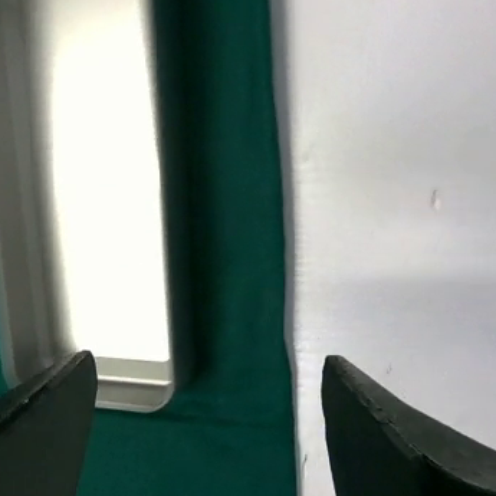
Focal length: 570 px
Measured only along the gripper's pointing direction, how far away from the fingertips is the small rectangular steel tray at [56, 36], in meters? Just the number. 0.169
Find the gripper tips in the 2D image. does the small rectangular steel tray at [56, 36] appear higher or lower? higher
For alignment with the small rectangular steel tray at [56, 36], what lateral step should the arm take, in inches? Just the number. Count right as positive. -2.8
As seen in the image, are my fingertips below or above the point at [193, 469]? above
